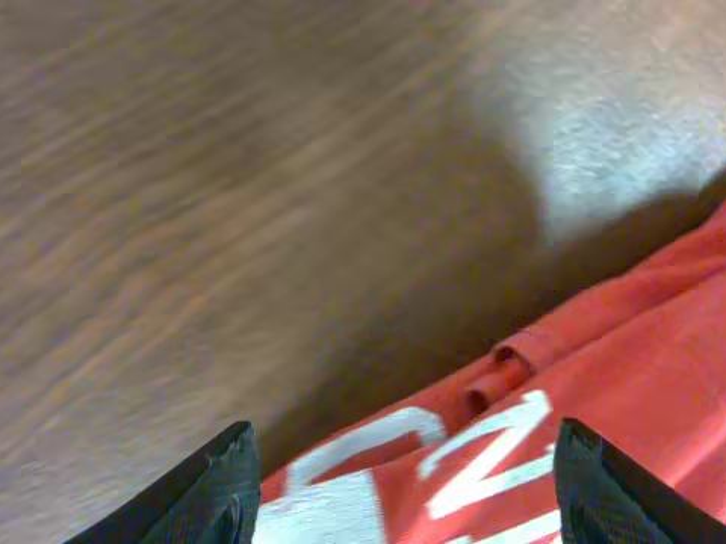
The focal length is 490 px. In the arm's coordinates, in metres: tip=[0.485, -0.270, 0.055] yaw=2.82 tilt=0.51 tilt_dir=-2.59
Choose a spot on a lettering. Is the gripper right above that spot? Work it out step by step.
Lettering: at (499, 452)
Spot straight below the gripper: (339, 366)
Offset right in the image: about 0.041 m
Offset up in the image: about -0.021 m
Image right, in the arm's axes = (cos(yaw), sin(yaw)) = (cos(2.82), sin(2.82)) = (-0.949, 0.316)
Image up, in the arm's axes = (-sin(yaw), cos(yaw)) = (-0.316, -0.949)
Move = offset right * image right + offset up * image up = 0.041 * (-0.949, 0.316) + (-0.021) * (-0.316, -0.949) = (-0.032, 0.033) m
Target = tip + move = (0.485, -0.270) + (-0.032, 0.033) = (0.453, -0.237) m
Length of the move = sqrt((-0.032)^2 + 0.033^2) = 0.046 m
Lined up (within 0.02 m)? 0.046 >= 0.02, so no
